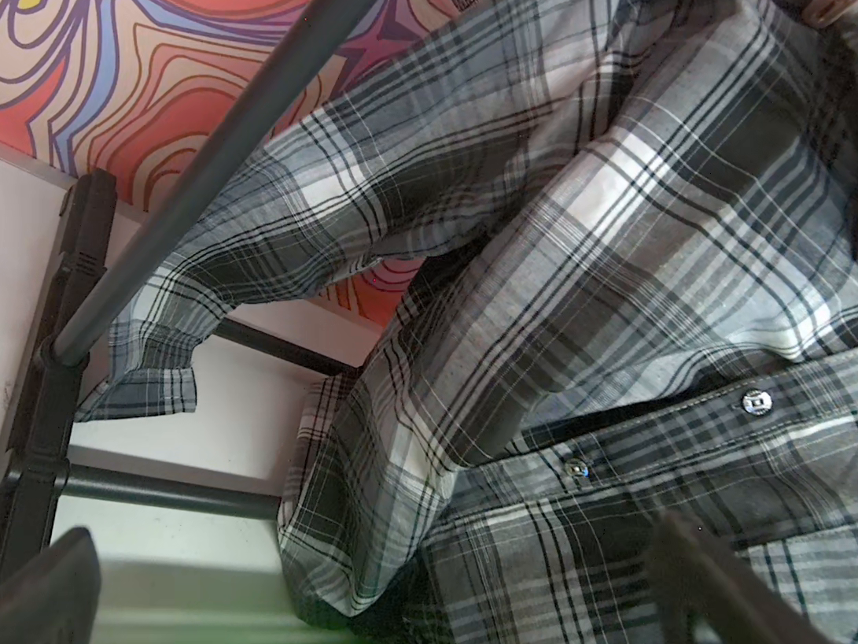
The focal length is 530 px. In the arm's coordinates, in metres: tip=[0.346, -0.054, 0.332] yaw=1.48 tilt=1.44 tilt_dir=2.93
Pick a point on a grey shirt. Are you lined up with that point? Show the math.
Grey shirt: pixel (616, 286)
Spot straight below the gripper: below the image
Offset right in the image ≈ 0.152 m
Offset up in the image ≈ 0.165 m
Image right, in the arm's axes = (cos(yaw), sin(yaw)) = (cos(1.48), sin(1.48)) = (0.091, 0.996)
Image up, in the arm's axes = (-sin(yaw), cos(yaw)) = (-0.996, 0.091)
Move = offset right × image right + offset up × image up = 0.152 × (0.091, 0.996) + 0.165 × (-0.996, 0.091) = (-0.151, 0.166) m
New position = tip + move = (0.346, -0.054) + (-0.151, 0.166) = (0.195, 0.112) m
Length of the move = √((-0.151)² + 0.166²) = 0.224 m
Lined up (within 0.02 m)? 0.224 ≥ 0.02, so no
